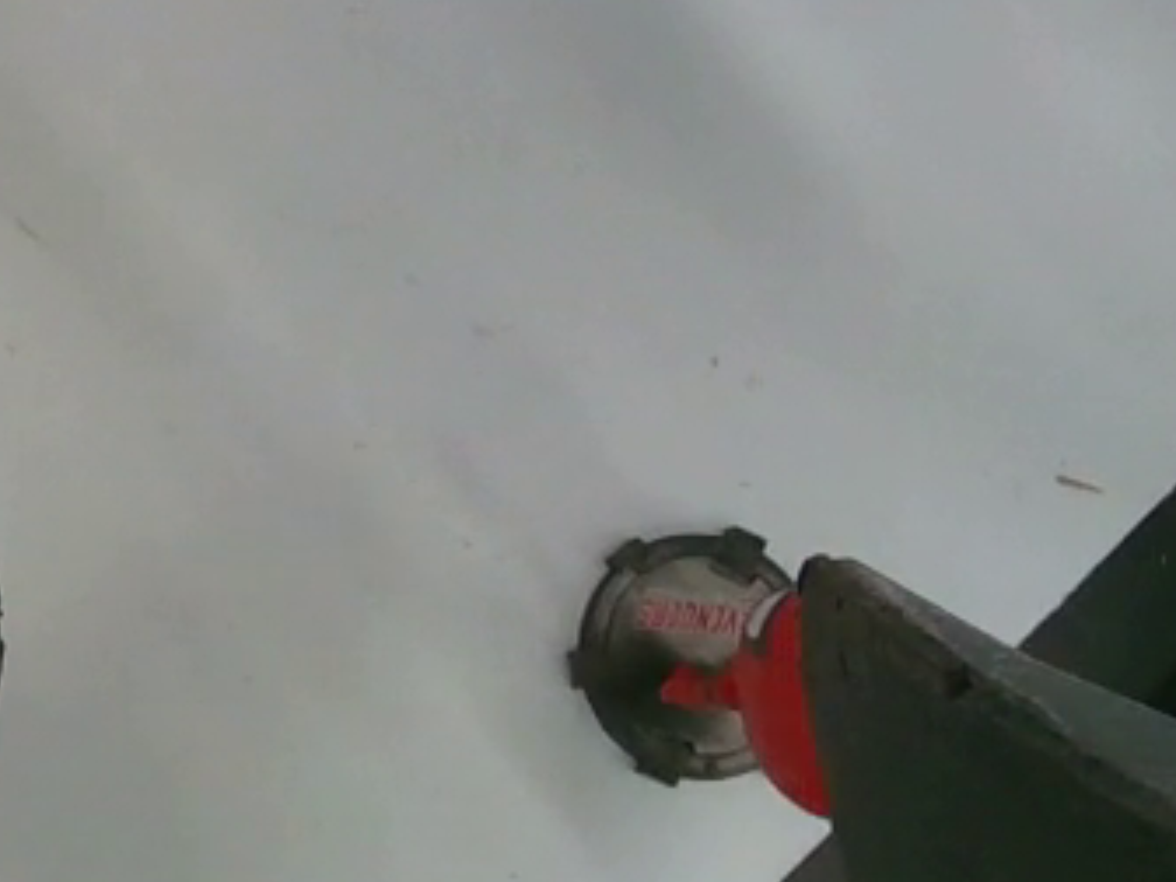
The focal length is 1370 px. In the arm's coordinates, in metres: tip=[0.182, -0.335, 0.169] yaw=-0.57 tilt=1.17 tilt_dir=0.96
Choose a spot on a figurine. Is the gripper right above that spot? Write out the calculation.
Figurine: pixel (677, 645)
Spot straight below the gripper: (336, 715)
Gap right in the image ≈ 0.075 m
Gap up in the image ≈ 0.015 m
Image right, in the arm's axes = (cos(yaw), sin(yaw)) = (cos(-0.57), sin(-0.57)) = (0.842, -0.540)
Image up, in the arm's axes = (-sin(yaw), cos(yaw)) = (0.540, 0.842)
Move = gap right × image right + gap up × image up = 0.075 × (0.842, -0.540) + 0.015 × (0.540, 0.842) = (0.071, -0.028) m
New position = tip + move = (0.182, -0.335) + (0.071, -0.028) = (0.253, -0.363) m
Distance to move = √(0.071² + (-0.028)²) = 0.076 m
Lined up (within 0.02 m)? 0.076 ≥ 0.02, so no
